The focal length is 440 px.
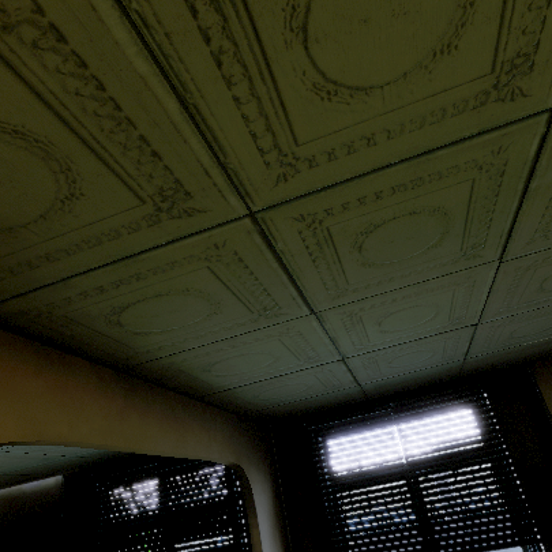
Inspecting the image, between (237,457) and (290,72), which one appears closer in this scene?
(290,72)

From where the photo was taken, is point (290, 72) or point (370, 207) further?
point (370, 207)

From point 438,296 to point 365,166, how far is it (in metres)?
1.34

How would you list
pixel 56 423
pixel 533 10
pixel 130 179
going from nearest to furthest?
pixel 533 10 < pixel 130 179 < pixel 56 423

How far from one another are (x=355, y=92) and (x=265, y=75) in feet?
0.83

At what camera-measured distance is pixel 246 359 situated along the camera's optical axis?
2.90 meters

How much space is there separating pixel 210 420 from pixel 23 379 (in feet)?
6.56

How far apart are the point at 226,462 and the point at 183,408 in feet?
3.00

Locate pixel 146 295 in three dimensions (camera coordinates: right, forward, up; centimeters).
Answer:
(-57, 193, -9)

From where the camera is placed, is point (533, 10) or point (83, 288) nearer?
point (533, 10)

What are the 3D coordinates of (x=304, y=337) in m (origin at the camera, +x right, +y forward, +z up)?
(0.18, 2.74, -0.40)

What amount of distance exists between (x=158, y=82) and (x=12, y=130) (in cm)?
39

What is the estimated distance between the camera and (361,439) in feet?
15.5

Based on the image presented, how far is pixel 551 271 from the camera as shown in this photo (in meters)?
2.52

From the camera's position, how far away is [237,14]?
985 mm

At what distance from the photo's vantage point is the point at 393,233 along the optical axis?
1.85m

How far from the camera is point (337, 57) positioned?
3.65 ft

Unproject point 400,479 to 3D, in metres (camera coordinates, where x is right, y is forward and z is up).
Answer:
(1.32, 4.45, -2.18)

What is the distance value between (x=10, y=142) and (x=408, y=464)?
459cm

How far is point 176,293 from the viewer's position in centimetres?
197

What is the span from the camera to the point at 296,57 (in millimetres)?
1094

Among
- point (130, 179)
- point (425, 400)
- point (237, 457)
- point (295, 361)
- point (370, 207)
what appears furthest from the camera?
point (425, 400)

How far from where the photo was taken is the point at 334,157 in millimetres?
1403
